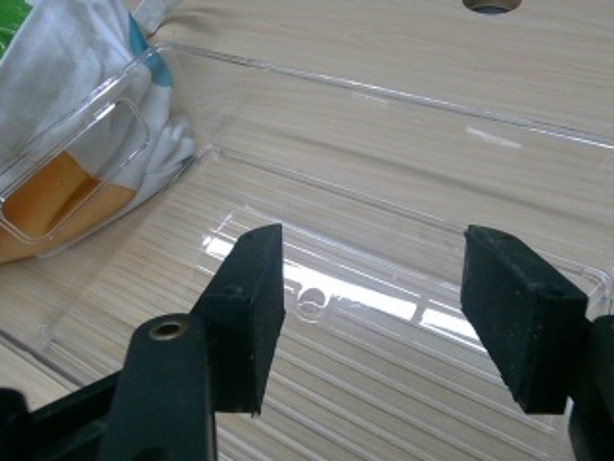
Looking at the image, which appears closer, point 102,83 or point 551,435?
point 551,435

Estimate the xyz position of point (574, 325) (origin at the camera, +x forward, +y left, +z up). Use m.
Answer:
(0.067, -0.045, -0.016)

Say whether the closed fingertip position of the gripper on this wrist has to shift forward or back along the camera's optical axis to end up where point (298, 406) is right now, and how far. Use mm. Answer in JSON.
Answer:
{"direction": "forward", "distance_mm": 72}

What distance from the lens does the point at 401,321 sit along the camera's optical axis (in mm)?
197

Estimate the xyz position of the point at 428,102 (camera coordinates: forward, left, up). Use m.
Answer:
(0.286, -0.085, 0.089)

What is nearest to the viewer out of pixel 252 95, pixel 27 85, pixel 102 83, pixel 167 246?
pixel 27 85

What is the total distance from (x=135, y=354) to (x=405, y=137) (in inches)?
9.40

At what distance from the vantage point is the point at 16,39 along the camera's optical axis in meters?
0.195

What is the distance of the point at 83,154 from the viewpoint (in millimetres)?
230

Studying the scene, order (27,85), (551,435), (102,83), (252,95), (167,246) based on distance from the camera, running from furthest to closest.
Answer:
(252,95) → (167,246) → (102,83) → (27,85) → (551,435)

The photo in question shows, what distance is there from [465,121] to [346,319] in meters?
0.158

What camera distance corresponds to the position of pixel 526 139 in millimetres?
251

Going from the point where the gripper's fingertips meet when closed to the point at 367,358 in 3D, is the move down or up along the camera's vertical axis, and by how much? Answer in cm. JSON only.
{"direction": "down", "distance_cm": 5.2}

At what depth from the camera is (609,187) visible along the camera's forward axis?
8.68 inches

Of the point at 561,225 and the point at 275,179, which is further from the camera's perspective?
the point at 275,179

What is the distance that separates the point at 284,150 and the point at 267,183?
3.0cm

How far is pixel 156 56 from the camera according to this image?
28.0 cm

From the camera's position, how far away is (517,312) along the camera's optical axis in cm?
7.4

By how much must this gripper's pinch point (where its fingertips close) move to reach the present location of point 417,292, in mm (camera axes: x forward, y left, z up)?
(93, -38, -25)

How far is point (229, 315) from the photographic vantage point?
2.86 inches

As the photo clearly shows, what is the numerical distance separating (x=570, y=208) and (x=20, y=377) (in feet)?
0.982

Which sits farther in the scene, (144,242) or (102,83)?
(144,242)

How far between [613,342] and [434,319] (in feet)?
0.447

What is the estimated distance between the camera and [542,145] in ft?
0.808

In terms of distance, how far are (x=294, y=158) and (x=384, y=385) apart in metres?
0.154

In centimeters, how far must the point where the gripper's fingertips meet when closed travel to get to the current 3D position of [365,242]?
11.7

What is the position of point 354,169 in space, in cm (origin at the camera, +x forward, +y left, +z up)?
(26.1, -3.0, 3.8)
